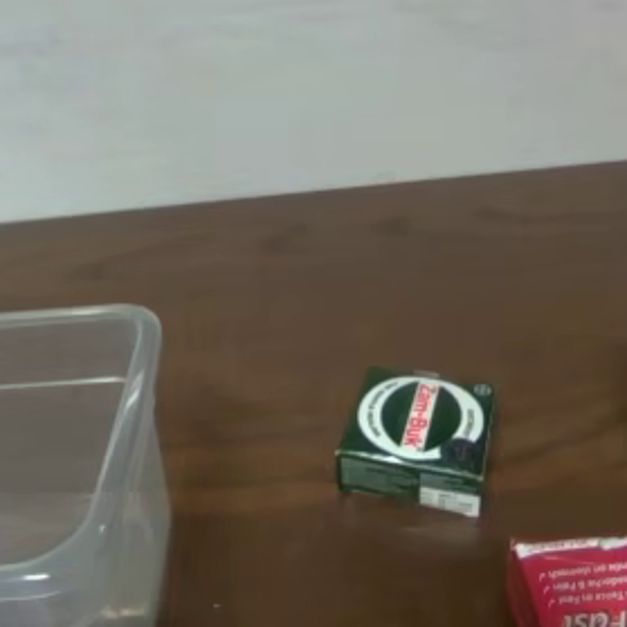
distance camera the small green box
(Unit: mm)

322 mm

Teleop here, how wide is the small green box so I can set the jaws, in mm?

60 mm

